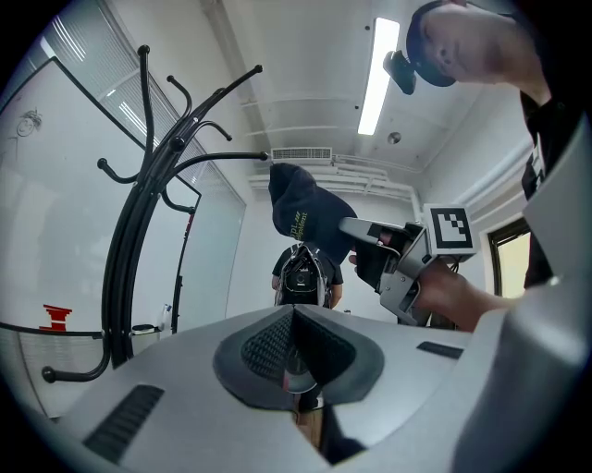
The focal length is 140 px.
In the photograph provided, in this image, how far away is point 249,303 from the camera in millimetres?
1898

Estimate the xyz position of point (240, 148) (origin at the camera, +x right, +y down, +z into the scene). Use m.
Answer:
(-0.834, -1.345, 1.850)

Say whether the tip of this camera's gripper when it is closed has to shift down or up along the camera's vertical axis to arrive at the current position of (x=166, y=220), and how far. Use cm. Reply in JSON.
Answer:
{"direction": "up", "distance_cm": 14.1}

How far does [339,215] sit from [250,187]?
2421 mm

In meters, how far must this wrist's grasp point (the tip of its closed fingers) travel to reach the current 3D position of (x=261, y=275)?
2.08

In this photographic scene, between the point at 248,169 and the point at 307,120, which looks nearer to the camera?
the point at 307,120

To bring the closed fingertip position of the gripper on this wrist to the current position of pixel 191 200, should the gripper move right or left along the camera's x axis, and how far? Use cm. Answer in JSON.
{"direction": "left", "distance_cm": 68.5}

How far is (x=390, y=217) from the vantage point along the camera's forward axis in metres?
2.27

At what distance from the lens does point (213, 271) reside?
158.6cm

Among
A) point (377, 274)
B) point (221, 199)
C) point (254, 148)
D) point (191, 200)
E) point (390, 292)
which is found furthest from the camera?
point (254, 148)

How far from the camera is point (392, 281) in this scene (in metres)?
0.15

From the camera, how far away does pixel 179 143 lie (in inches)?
4.83

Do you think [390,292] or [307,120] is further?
[307,120]

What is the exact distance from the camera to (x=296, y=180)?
0.23 meters

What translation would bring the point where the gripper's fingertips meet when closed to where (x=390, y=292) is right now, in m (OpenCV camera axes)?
(0.113, 0.018, 0.039)

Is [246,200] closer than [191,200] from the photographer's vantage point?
No

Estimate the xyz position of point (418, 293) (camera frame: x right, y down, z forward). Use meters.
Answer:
(0.152, 0.071, 0.131)

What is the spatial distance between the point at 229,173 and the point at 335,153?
1811 mm

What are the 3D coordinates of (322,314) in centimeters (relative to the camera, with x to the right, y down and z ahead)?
(1.9, 5.5, 8.9)

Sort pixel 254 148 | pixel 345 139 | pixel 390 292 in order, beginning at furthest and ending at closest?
pixel 254 148, pixel 345 139, pixel 390 292

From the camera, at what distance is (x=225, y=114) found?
1.35m

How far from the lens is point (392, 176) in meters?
2.15

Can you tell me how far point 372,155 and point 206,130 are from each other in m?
2.53

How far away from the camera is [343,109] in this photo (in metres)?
1.49

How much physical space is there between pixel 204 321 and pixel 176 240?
1277 mm

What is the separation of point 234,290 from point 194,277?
80.5 centimetres

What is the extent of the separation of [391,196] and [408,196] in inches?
13.77
